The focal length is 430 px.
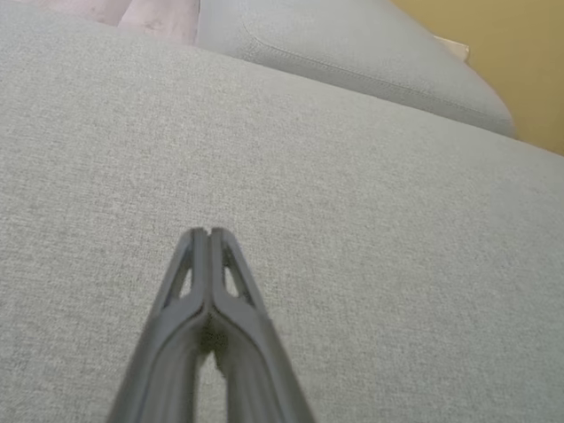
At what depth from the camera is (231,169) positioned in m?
0.283

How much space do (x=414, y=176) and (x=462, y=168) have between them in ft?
0.232

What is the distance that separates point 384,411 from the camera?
0.679 ft

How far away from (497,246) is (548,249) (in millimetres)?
55

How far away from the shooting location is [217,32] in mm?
839

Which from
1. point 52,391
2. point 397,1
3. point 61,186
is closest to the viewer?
point 52,391

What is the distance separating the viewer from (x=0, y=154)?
0.217 metres

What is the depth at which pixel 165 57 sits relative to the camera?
1.300 feet

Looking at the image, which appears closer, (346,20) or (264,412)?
(264,412)

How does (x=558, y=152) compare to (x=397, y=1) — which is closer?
(x=558, y=152)

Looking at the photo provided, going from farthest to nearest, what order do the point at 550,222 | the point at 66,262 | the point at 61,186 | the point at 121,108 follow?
the point at 550,222 → the point at 121,108 → the point at 61,186 → the point at 66,262

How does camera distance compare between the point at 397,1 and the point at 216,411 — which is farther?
the point at 397,1

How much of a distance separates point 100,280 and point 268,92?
0.876ft

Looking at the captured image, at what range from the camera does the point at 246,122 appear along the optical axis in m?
0.336

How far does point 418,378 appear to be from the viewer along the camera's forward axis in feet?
0.740

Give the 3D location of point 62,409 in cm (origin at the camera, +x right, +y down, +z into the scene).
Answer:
(-8.1, 7.4, 15.1)

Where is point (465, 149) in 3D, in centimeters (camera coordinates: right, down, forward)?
(17.6, -6.1, 45.8)

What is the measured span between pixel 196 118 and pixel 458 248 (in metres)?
0.202

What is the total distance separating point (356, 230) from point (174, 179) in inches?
4.63

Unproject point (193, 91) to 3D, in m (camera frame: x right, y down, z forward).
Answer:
(-0.073, -0.099, 0.349)

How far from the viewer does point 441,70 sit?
851 mm

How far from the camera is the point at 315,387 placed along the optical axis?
20.0cm

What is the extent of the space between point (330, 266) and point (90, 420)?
147 mm
